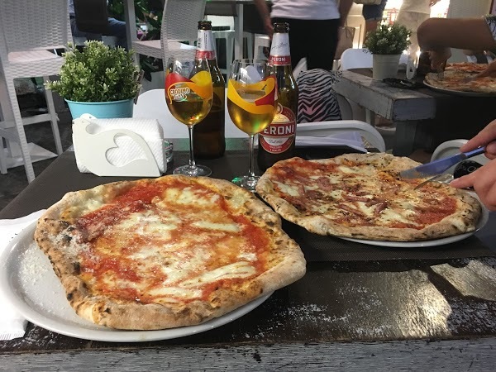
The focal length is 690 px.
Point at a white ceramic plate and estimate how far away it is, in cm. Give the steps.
Pixel: (428, 242)
Opposite edges: (341, 237), (486, 222)
Size in the image = sqrt((486 - 341)^2 + (237 - 222)^2) = 146 px
Physical size: about 20.6 cm
Distance from the camera = focal length * physical size / size in the image = 690 * 20.6 / 146 = 97.4 cm
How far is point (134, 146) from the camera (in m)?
1.14
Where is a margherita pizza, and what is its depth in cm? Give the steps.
Pixel: (166, 250)
Opposite edges: (42, 250), (302, 255)
Size in the image = sqrt((302 - 42)^2 + (255 - 250)^2) = 260 px
Physical size: about 33.0 cm
Distance from the camera = focal length * physical size / size in the image = 690 * 33.0 / 260 = 87.6 cm
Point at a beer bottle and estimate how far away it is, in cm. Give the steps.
Pixel: (286, 104)
Opposite edges: (271, 165), (286, 23)
Size in the image = sqrt((286 - 271)^2 + (165 - 23)^2) = 143 px
Physical size: about 23.5 cm
Distance from the camera = focal length * physical size / size in the image = 690 * 23.5 / 143 = 113.4 cm
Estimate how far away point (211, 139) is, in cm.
126.4
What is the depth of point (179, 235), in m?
0.92
